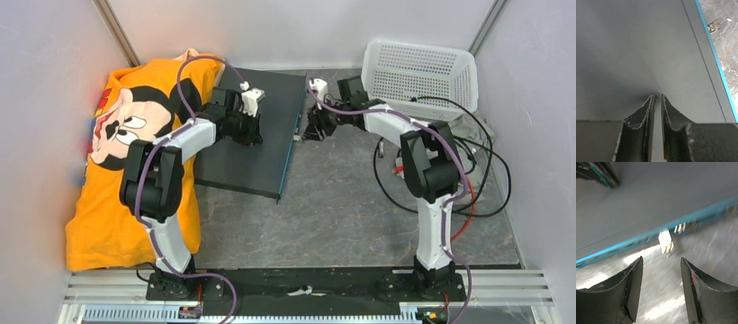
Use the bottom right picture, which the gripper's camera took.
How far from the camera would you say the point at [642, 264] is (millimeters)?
152

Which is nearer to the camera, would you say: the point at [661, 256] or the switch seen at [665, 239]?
switch seen at [665, 239]

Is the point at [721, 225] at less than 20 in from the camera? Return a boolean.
true

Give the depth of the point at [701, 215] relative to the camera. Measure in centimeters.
15.7

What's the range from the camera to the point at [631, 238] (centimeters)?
18.7

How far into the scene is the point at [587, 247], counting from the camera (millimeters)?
211

